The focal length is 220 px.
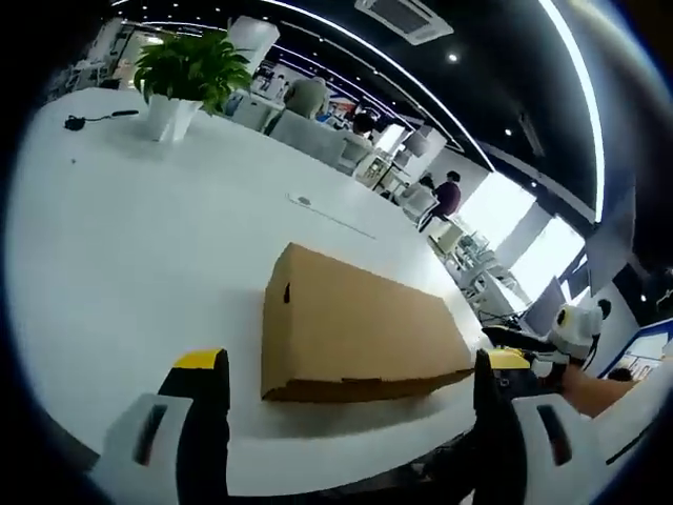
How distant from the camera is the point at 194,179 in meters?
0.366

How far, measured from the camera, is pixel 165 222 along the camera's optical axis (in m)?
0.254

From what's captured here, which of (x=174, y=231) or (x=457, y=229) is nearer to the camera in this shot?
(x=174, y=231)

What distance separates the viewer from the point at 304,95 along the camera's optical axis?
6.849 feet

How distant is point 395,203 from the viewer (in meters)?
3.227

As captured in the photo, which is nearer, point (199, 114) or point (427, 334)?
point (427, 334)

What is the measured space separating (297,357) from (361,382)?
0.061 metres

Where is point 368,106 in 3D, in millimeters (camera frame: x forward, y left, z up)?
(3032, -316, 2450)

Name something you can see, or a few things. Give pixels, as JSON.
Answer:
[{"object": "white bench", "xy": [127, 242]}]

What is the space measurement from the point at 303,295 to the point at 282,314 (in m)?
0.026

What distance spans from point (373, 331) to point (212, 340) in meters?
0.175

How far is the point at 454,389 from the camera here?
36.7 cm

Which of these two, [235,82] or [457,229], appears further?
[457,229]

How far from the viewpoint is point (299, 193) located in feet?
2.013

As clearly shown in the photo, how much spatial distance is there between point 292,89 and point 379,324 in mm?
2871

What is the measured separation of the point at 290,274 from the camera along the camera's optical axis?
212 mm

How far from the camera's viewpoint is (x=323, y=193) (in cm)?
73.4

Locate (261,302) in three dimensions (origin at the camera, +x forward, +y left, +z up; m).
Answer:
(0.279, 0.117, -0.060)
